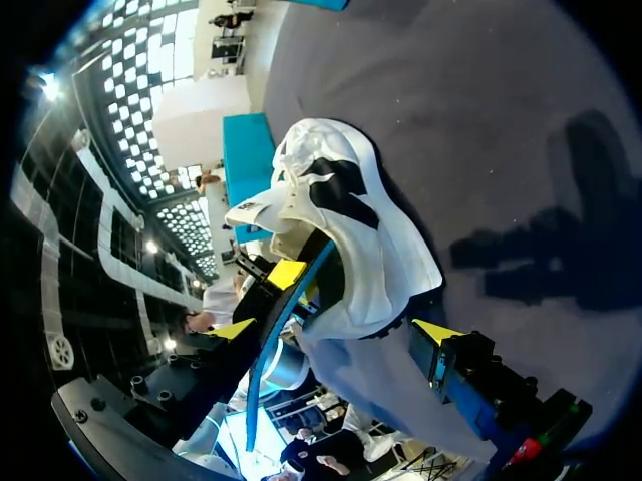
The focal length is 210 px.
**Question:** Find the distance between point (348, 145) and point (460, 180). (in centimetres)
**Answer:** About 12 centimetres apart.

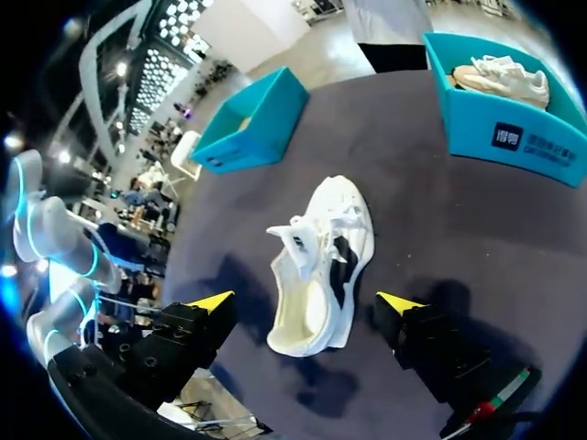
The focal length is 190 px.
**Question:** Find the distance between point (214, 122) and point (399, 125). (in centimetres)
**Answer:** About 69 centimetres apart.

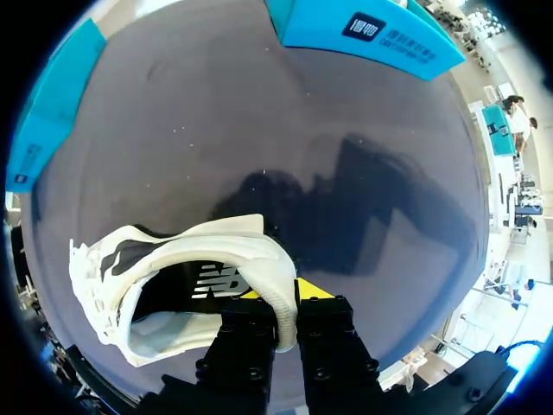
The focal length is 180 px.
**Question:** Find the distance between point (402, 252) and point (267, 330). (in centimetres)
**Answer:** About 24 centimetres apart.

